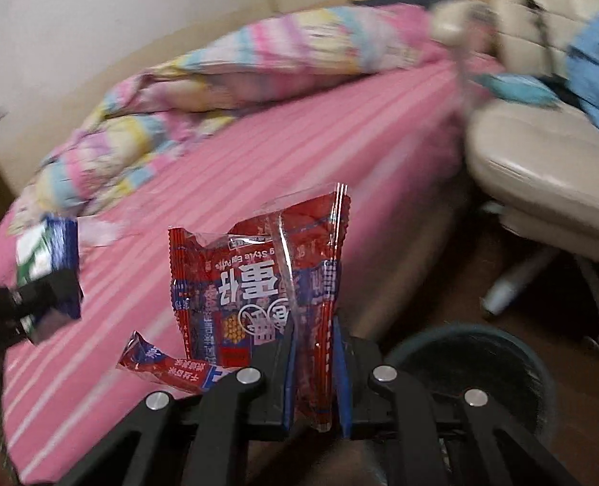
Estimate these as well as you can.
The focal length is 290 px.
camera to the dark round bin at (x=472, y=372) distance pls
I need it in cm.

40.7 centimeters

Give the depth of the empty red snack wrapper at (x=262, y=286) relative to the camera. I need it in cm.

13.3 centimeters

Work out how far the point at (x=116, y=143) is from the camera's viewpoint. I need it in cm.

69.6 centimeters

